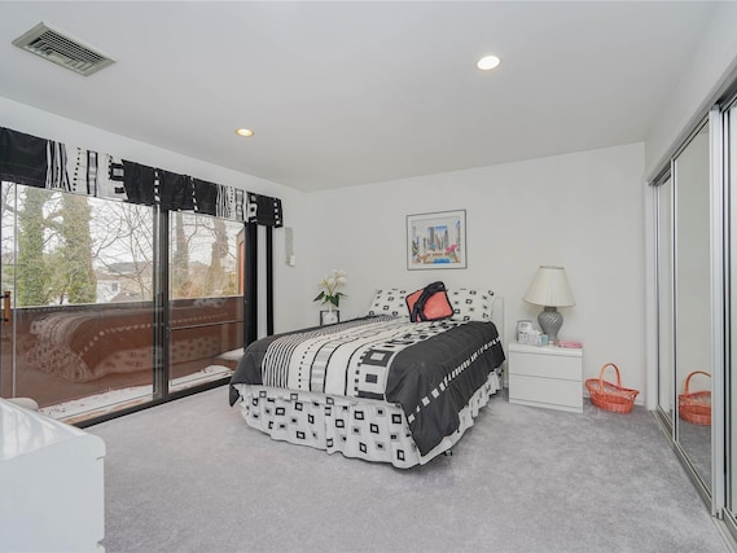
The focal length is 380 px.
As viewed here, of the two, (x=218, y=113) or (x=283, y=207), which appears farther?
(x=283, y=207)

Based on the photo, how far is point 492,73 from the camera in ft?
7.35

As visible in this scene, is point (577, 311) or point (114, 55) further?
point (577, 311)

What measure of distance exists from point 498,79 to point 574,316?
7.73 ft

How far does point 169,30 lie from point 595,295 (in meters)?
3.76

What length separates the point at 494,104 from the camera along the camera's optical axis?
2.63 meters

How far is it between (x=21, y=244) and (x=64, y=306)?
51 centimetres

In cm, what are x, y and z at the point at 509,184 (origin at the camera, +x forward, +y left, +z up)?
(391, -146, 95)

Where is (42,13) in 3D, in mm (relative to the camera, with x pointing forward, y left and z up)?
(1778, 1473, 1189)

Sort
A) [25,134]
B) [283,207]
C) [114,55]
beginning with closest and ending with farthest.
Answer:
1. [114,55]
2. [25,134]
3. [283,207]

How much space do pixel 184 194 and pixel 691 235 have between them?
12.7ft

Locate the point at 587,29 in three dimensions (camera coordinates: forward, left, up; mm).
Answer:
(1840, -1069, 1207)

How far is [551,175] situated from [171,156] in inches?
142

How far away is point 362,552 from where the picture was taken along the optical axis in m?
1.57

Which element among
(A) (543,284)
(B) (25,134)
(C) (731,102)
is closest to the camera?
(C) (731,102)

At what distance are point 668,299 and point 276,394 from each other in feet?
9.29

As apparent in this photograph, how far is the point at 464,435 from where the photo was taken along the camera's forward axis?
2.68 meters

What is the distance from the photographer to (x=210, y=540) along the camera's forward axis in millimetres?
1664

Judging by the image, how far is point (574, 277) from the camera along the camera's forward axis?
3617 mm

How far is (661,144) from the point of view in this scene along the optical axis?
266 centimetres

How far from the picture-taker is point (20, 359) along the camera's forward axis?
271 cm

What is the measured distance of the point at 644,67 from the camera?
85.2 inches
